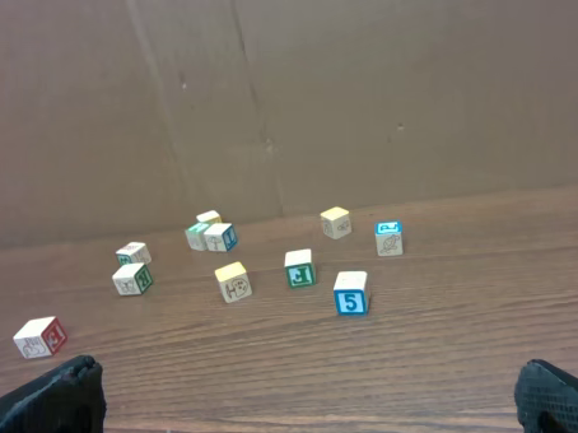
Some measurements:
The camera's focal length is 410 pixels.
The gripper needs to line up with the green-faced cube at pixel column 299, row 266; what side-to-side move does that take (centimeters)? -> left: 2.4
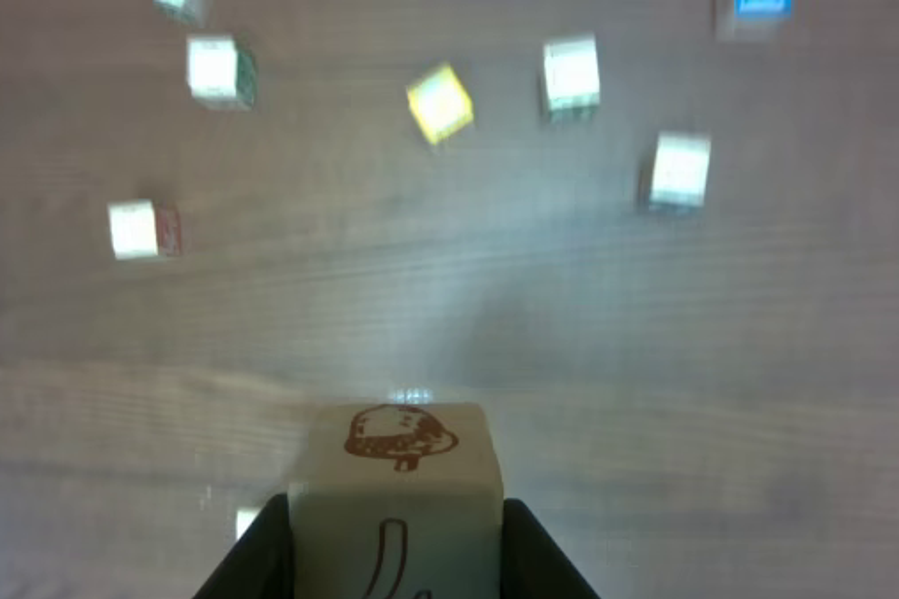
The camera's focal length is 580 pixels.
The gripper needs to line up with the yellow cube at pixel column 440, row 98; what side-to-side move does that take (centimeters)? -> right: 1.2
